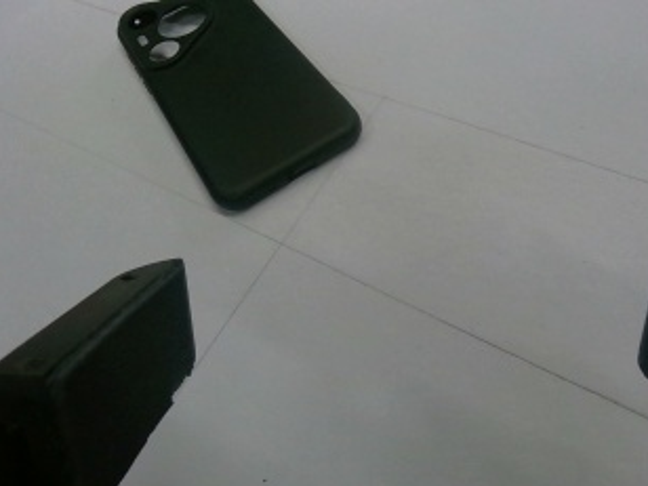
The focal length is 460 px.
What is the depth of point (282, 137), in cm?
21.6
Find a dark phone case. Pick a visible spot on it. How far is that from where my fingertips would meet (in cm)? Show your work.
Where the fingertips would meet: at (407, 278), depth ≈ 11.2 cm
Dark phone case: at (261, 120), depth ≈ 22.2 cm
Forward = object depth - fingertip depth = 22.2 - 11.2 = 11.0 cm
Right of the fingertips ≈ -6.2 cm
Down from the fingertips ≈ -7.0 cm
Straight-line distance = √(forward² + right² + down²) = √(11.0² + (-6.2)² + (-7.0)²) = 14.4 cm
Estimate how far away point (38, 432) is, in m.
0.058
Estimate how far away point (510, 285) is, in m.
0.178
